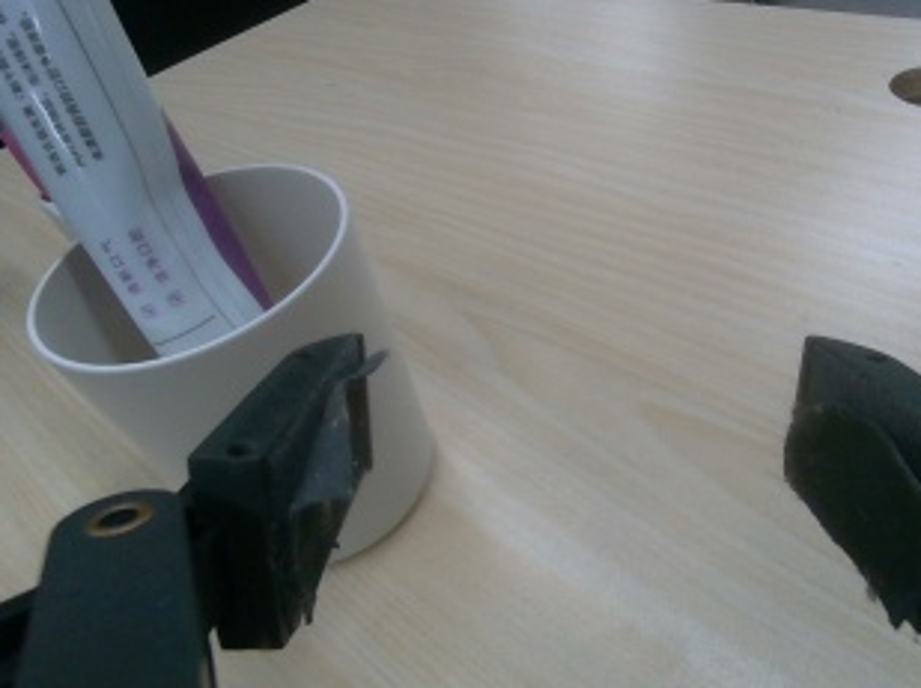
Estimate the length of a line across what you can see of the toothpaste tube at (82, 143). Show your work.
Real size ≈ 2.9 cm
Endpoints: (36, 174), (151, 99)
Apparent size = √((151 − 36)² + (174 − 99)²) = 137 px
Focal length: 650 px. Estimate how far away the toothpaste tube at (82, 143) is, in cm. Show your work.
Distance = focal length × real size ÷ apparent size = 650 × 2.9 ÷ 137 = 13.8 cm
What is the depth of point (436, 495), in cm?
20.8
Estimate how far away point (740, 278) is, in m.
0.257
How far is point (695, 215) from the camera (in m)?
0.290
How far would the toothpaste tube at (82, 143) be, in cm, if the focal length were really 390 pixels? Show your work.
Distance = focal length × real size ÷ apparent size = 390 × 2.9 ÷ 137 = 8.3 cm
